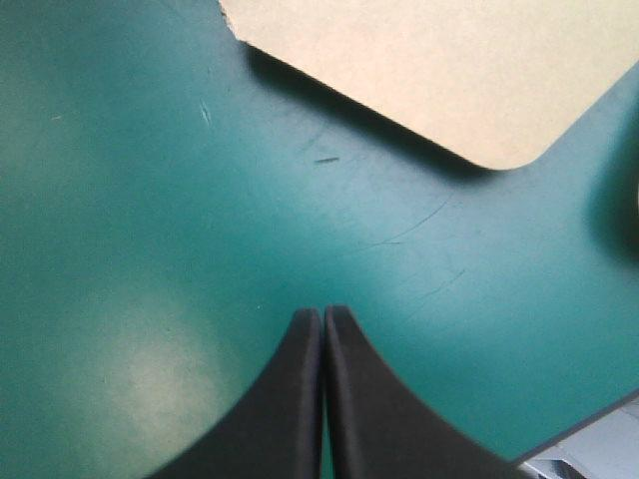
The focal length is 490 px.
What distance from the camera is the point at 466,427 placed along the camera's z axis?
0.18 metres

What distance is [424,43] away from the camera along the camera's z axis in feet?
0.61

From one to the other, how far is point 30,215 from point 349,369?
0.16 m

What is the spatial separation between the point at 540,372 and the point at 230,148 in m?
0.14

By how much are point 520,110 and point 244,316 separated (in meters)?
0.13

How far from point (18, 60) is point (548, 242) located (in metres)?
0.21

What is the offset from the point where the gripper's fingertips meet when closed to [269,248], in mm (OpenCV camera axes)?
(-19, -19, 66)

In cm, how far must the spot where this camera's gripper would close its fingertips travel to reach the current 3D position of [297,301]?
6.4

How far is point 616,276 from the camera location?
0.18 meters

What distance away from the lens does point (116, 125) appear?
19.2 centimetres

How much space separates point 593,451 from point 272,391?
0.493ft

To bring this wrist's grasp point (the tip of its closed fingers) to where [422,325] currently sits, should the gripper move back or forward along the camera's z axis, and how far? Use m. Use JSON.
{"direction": "forward", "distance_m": 0.061}

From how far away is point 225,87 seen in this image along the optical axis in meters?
0.19

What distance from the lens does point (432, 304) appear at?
7.16 inches

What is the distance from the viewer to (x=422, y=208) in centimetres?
18.5

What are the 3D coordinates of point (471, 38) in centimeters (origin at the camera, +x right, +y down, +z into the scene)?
(5.8, -6.6, 18.6)

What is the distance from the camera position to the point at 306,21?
0.620ft

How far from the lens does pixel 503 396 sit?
178 millimetres

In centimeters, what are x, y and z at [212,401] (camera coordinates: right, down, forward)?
(-3.8, 6.8, 18.2)

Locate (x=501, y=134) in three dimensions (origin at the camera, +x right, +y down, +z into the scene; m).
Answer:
(0.068, -0.030, 0.181)

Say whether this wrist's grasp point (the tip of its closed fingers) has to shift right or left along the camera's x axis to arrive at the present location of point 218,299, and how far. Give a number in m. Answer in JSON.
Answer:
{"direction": "left", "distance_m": 0.038}

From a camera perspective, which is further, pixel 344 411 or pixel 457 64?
pixel 457 64

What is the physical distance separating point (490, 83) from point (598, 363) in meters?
0.11

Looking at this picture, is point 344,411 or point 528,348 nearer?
point 344,411

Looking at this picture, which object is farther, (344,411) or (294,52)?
(294,52)
